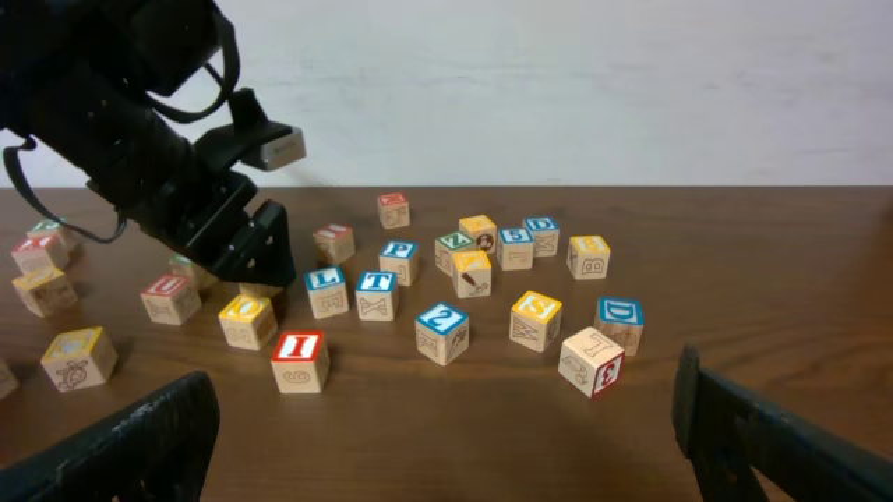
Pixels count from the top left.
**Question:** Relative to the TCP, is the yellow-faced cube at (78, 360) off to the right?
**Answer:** nope

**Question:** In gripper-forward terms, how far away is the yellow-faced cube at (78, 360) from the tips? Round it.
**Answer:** 18 centimeters

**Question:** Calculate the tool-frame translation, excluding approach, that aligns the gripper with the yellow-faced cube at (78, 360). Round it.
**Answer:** 25 centimeters left, then 13 centimeters down

